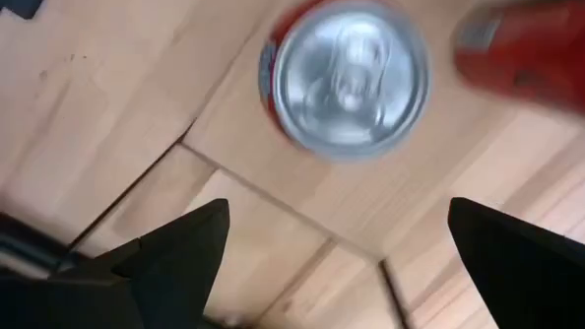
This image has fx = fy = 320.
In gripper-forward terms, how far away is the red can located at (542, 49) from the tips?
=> I'd say 6.4 cm.
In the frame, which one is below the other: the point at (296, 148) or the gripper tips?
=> In the frame, the gripper tips are below the point at (296, 148).
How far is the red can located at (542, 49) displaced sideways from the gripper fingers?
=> Something like 9.9 cm right.
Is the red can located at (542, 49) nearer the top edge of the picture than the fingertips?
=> Yes.
